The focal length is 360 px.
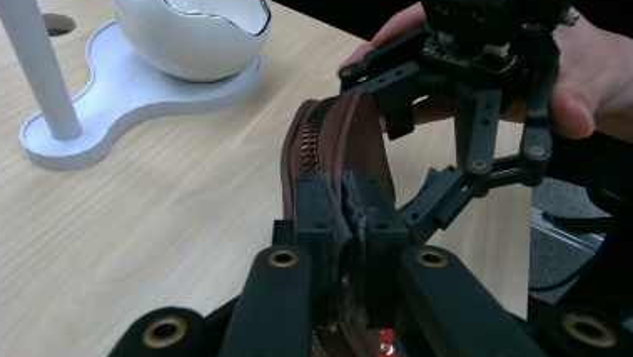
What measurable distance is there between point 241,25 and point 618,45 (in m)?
0.282

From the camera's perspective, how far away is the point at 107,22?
399 mm

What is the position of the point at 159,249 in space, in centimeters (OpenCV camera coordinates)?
(-10.3, 4.6, 23.4)

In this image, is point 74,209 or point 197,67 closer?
point 74,209

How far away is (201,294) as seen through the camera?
8.68 inches

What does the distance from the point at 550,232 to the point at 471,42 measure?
1.277m

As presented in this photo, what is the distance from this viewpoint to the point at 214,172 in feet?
0.945

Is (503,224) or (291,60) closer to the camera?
(503,224)

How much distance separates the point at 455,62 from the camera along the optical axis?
191 mm

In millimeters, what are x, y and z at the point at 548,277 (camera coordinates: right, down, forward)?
(706, 303, 1120)

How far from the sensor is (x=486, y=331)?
5.3 cm

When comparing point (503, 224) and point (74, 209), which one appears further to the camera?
point (503, 224)

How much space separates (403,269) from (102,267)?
0.213 m

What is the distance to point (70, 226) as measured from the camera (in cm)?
23.0

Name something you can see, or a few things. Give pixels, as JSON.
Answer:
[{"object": "pouch", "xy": [344, 139]}]

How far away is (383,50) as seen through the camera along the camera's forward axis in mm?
216

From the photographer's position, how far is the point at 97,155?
267 millimetres

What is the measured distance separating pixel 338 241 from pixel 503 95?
0.153 m
